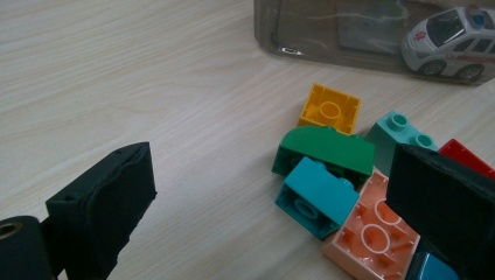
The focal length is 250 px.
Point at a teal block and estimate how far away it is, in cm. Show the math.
Location: (319, 196)
Opposite edges: (289, 174), (345, 219)
Apparent span = √((345 − 289)² + (219 − 174)²) = 72 px
Actual span ≈ 3.2 cm
Depth = focal length × actual span / apparent span = 250 × 3.2 / 72 = 11.1 cm
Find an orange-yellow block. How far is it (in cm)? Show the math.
Location: (330, 109)
Opposite edges: (306, 104), (356, 116)
Apparent span = √((356 − 306)² + (116 − 104)²) = 51 px
Actual span ≈ 3.2 cm
Depth = focal length × actual span / apparent span = 250 × 3.2 / 51 = 15.7 cm
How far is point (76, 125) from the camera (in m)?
0.169
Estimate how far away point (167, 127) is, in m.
0.171
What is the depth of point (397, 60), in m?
0.209
